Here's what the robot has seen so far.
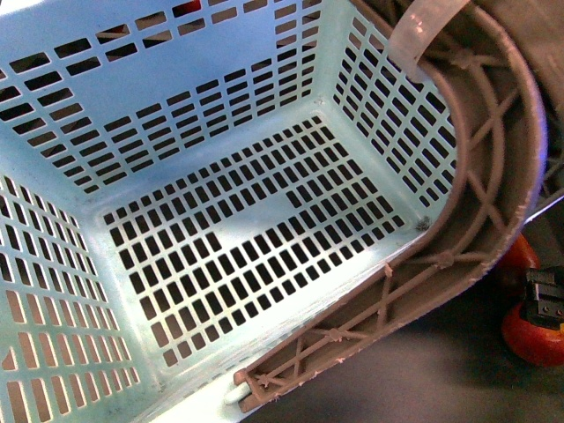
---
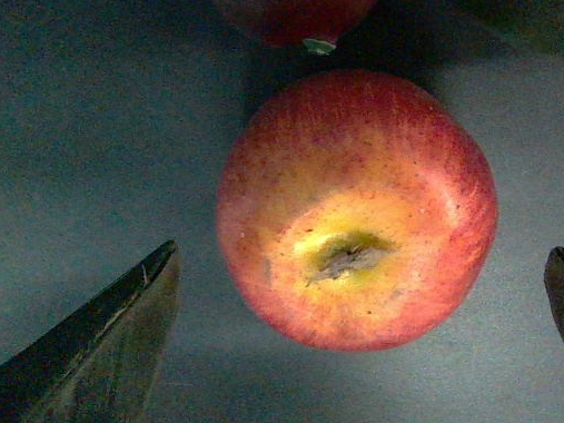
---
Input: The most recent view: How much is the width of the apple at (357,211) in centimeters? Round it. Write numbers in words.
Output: Seven centimetres
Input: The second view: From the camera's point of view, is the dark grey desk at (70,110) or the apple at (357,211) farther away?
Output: The dark grey desk
